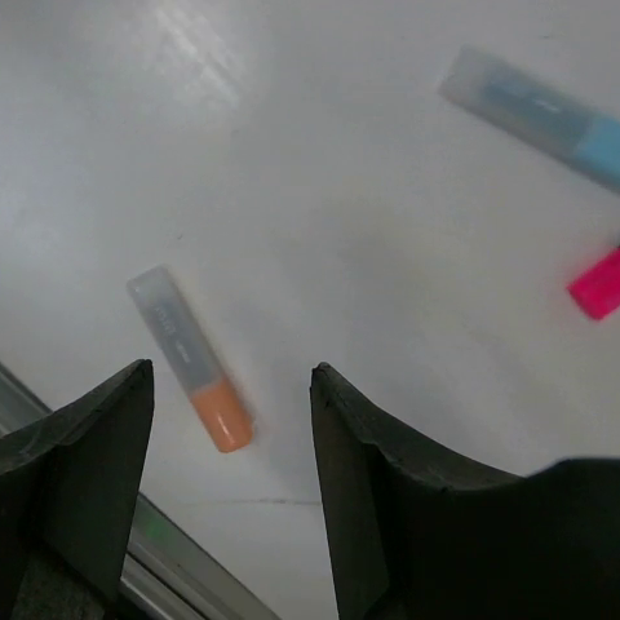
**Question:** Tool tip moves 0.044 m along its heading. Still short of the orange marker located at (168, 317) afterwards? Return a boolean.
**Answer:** true

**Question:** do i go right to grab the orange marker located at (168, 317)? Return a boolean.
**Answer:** false

